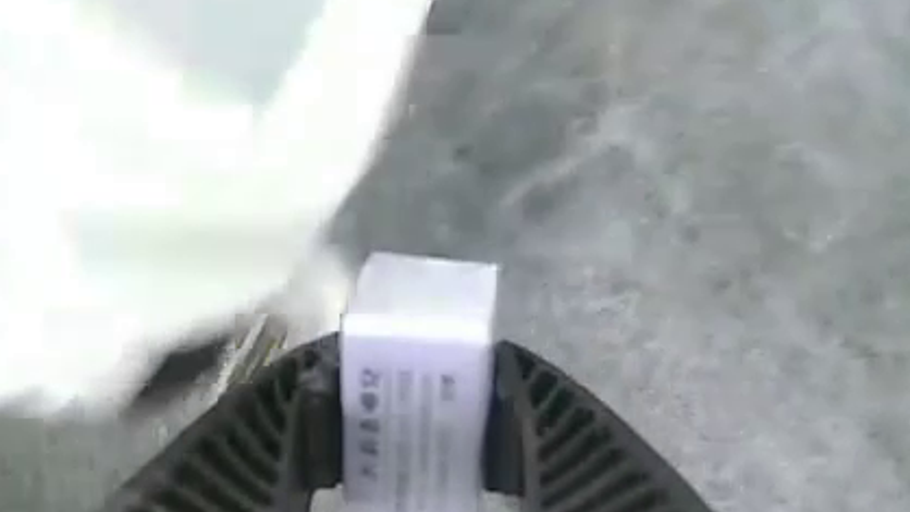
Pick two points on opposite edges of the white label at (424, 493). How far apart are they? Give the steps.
Real span ≈ 1.7 cm
Endpoints: (345, 490), (479, 496)
Span in the image = √((479 - 345)² + (496 - 490)²) = 134 px
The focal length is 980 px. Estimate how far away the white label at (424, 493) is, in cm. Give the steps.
Depth = focal length · real span / span in the image = 980 · 1.7 / 134 = 12.4 cm
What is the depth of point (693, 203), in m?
0.279
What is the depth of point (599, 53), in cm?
27.7
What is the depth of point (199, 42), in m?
0.276
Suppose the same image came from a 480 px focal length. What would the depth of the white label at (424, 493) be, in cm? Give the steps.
Depth = focal length · real span / span in the image = 480 · 1.7 / 134 = 6.1 cm
